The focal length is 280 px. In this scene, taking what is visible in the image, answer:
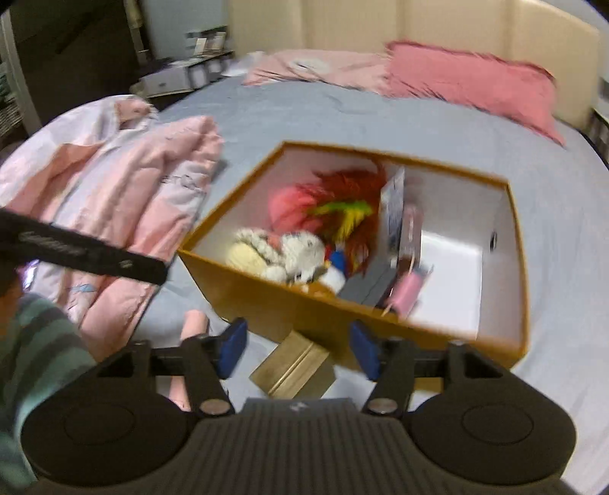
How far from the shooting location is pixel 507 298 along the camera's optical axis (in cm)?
20.3

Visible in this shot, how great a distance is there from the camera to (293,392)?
0.21m

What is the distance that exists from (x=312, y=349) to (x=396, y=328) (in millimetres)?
84

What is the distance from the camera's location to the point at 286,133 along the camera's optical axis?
660mm

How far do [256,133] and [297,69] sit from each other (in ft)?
1.94

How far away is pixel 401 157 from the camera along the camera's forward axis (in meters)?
0.31

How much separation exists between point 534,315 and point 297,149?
38.7cm

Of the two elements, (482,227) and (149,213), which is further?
(149,213)

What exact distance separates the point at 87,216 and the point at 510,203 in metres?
0.52

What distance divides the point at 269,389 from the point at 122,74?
7.405ft

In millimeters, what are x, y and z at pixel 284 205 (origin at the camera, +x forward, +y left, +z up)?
(360, 19, 64)

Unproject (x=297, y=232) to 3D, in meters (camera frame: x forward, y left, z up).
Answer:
(0.339, 0.003, 0.028)

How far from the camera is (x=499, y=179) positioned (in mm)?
261

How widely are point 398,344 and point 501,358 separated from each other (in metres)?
0.12

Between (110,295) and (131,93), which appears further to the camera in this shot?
(131,93)

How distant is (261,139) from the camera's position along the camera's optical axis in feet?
2.13

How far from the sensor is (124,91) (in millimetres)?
1512

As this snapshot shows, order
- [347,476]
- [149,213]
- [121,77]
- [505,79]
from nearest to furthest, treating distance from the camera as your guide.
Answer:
[347,476] → [149,213] → [505,79] → [121,77]

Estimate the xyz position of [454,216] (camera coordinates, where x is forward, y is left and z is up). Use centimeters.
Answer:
(33.1, -20.1, 5.1)

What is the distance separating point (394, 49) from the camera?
0.91 meters

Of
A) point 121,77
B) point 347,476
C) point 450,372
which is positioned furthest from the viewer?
point 121,77

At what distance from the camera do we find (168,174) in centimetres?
43.1

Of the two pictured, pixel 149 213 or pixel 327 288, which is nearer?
pixel 327 288
